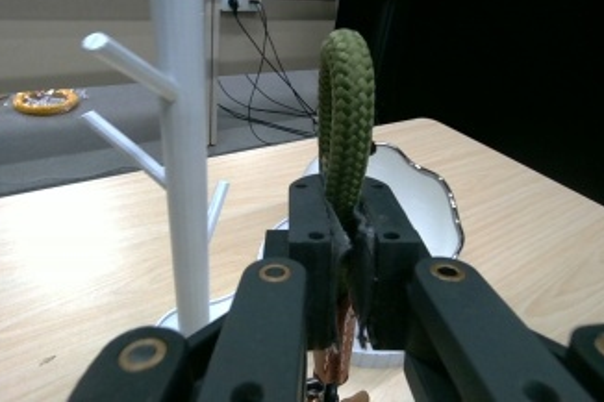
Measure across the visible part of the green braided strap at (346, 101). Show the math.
Actual size ≈ 4.2 cm
Endpoints: (346, 30), (346, 223)
Size in the image = 223 - 30 = 193 px
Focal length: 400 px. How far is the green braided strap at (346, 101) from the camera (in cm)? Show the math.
Distance = focal length · actual size / size in the image = 400 · 4.2 / 193 = 8.7 cm
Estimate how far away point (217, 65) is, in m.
1.647
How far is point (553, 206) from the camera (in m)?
0.494
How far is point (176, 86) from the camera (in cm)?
16.1
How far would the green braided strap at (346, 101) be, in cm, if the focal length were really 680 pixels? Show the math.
Distance = focal length · actual size / size in the image = 680 · 4.2 / 193 = 14.8 cm
